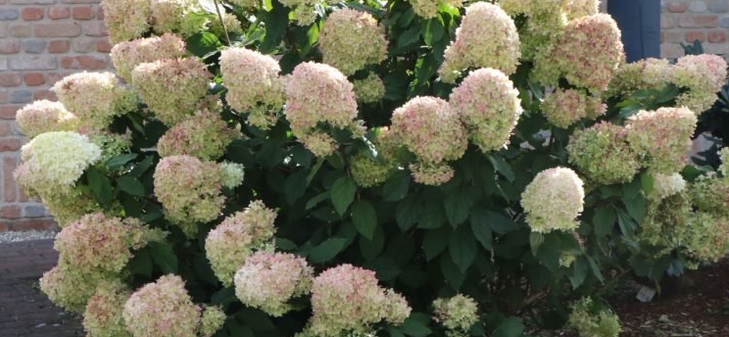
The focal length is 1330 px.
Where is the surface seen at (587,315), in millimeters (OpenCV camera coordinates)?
(763, 505, 4552)

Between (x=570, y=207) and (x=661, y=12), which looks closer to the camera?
(x=570, y=207)

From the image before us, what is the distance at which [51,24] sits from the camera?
7415 millimetres

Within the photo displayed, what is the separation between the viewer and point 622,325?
525 centimetres

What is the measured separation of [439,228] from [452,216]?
19cm

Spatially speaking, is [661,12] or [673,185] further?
[661,12]

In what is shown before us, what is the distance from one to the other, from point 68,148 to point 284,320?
828 mm

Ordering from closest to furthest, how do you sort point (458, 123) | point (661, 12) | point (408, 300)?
point (458, 123)
point (408, 300)
point (661, 12)

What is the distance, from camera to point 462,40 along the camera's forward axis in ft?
12.1

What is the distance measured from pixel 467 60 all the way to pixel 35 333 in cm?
253

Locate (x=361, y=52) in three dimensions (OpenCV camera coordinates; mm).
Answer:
(-10, -344, 3935)

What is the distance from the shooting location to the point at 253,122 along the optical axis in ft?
12.5

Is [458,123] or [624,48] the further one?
[624,48]

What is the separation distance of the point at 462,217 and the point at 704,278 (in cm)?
252

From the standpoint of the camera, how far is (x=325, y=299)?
358 cm

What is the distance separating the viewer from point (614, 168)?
380 cm

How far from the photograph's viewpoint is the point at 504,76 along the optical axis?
3.54m

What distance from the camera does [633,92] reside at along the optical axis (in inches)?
167

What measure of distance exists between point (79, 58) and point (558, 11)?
4.15 m

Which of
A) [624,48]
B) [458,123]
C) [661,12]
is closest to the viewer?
[458,123]

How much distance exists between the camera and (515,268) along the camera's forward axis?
14.0 ft

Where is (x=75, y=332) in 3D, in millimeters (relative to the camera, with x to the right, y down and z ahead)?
(-1168, 664, 5388)

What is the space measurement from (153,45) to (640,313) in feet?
7.85
